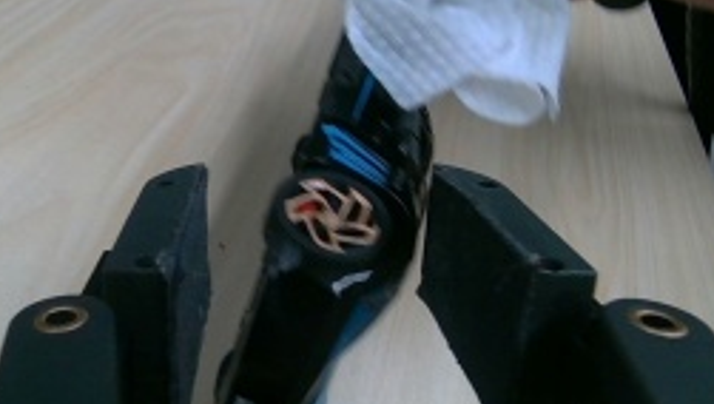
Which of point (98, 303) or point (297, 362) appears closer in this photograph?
point (98, 303)

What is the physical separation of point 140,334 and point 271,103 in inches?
6.68

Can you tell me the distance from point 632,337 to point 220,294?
11.9cm

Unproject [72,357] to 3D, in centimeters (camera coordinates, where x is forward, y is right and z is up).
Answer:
(6.0, -2.9, -1.6)

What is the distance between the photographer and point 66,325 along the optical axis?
65 mm

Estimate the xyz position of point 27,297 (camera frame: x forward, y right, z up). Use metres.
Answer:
(0.144, -0.082, -0.024)

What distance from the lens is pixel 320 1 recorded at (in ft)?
0.993

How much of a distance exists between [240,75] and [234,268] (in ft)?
0.311

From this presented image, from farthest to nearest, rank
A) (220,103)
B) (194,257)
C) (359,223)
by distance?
1. (220,103)
2. (359,223)
3. (194,257)

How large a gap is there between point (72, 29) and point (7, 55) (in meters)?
0.030

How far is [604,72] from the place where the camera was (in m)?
0.355

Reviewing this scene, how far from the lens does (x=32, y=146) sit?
0.580ft

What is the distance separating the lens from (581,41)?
1.229 feet

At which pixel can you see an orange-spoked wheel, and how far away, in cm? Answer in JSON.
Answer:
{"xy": [331, 260], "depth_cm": 10.5}

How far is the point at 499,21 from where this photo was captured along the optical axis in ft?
0.531

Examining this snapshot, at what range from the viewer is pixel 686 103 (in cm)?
36.3

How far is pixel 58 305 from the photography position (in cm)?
6.8

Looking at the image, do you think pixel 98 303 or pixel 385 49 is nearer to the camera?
pixel 98 303
